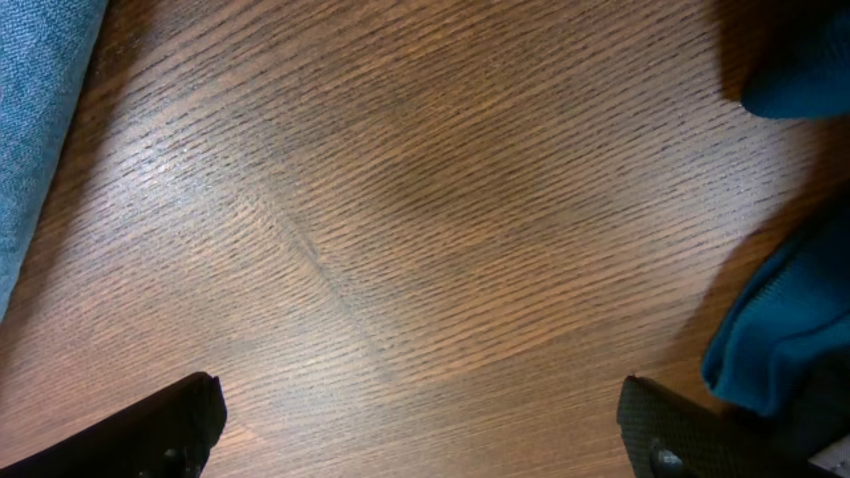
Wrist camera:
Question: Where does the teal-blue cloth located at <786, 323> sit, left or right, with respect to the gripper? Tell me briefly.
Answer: I'm going with right.

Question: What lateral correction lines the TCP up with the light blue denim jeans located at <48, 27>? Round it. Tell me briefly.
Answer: Best guess: 8 cm left.

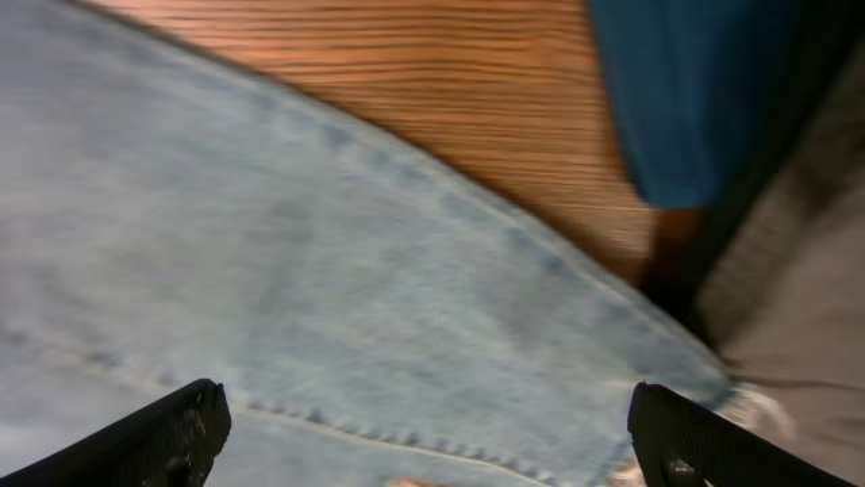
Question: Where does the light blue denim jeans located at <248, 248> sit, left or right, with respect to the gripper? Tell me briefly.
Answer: I'm going with left.

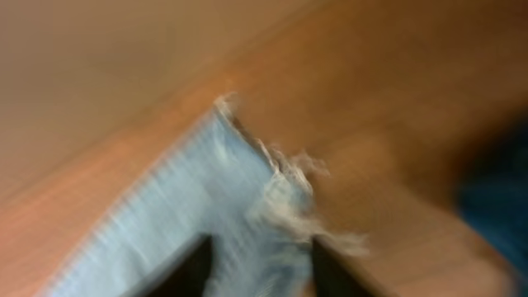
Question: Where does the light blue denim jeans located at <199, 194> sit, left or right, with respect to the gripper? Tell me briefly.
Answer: I'm going with left.

